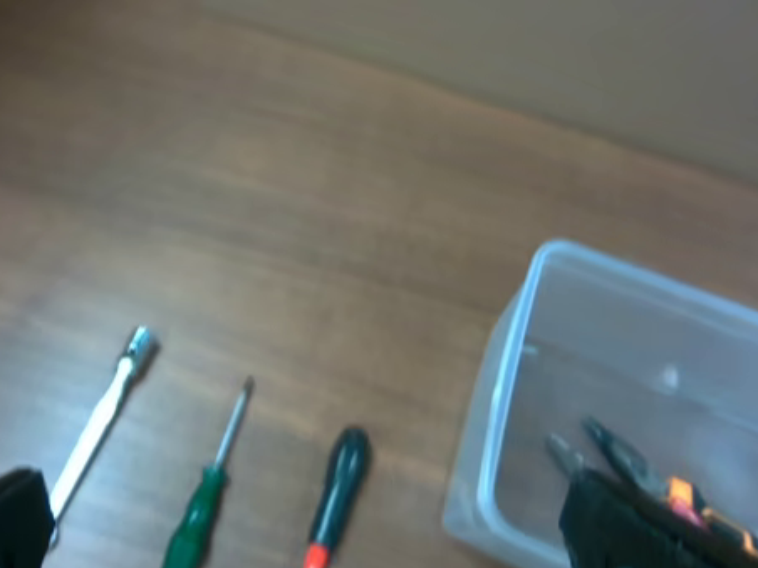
Tell me how far the end effector's fingertips are from the green-handled screwdriver at <188, 545>. Reply in plain English.
Answer:
Straight-line range from the fingertips to the green-handled screwdriver at <188, 545>: 24.8cm.
Could you estimate how far the black-handled screwdriver at <349, 459> is from the fingertips of the gripper? Answer in a sentence.
Answer:
The Euclidean distance from the gripper fingertips to the black-handled screwdriver at <349, 459> is 25.2cm.
